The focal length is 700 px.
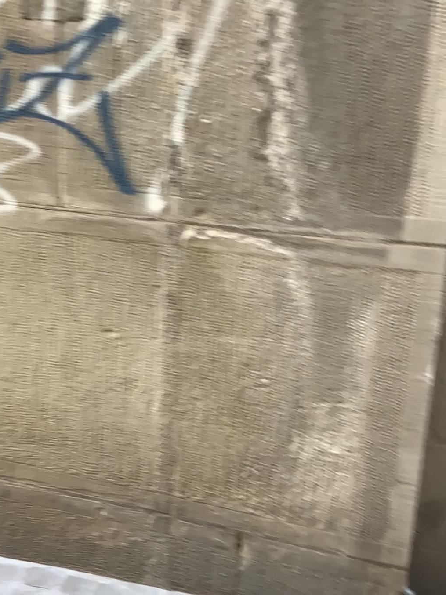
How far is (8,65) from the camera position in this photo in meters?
1.87

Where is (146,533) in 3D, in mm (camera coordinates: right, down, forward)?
(-237, 730, 2163)

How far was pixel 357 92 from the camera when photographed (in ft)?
5.49

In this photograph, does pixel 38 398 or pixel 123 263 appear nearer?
pixel 123 263

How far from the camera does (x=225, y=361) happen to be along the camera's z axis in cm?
194

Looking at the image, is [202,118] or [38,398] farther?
[38,398]

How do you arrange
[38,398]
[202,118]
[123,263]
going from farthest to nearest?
[38,398] → [123,263] → [202,118]

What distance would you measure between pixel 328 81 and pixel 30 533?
1666 mm

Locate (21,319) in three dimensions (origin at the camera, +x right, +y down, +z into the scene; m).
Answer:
(-0.60, 0.07, 2.07)

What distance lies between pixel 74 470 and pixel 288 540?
0.69m

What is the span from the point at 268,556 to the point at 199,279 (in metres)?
0.85

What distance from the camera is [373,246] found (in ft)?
5.78

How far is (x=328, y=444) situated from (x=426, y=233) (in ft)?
2.06

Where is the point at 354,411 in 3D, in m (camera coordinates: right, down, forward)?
(0.35, 0.30, 1.89)

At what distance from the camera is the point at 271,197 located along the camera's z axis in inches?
70.6

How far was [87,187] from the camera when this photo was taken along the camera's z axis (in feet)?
6.27

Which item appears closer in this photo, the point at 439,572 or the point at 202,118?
the point at 202,118

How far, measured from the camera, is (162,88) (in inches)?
70.3

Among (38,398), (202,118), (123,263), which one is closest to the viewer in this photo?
(202,118)

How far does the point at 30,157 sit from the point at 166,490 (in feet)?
3.44

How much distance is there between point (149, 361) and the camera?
2003 millimetres

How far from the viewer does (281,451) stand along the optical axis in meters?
1.97

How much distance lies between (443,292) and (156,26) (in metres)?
1.00
